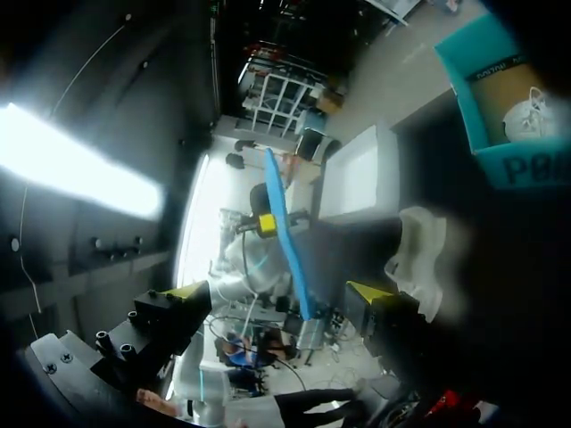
Estimate depth: the spot at (315, 163). (in feet) Just the number.
Answer: 5.9
Estimate depth: the spot at (381, 75). (in feet) Just the number.
Answer: 5.4
Estimate depth: the spot at (406, 108). (in feet) Just the number.
Answer: 4.2
Estimate depth: the spot at (198, 101). (in feet) Just the number.
Answer: 11.8
Estimate depth: the spot at (203, 227). (in feet) Just the number.
Answer: 14.6
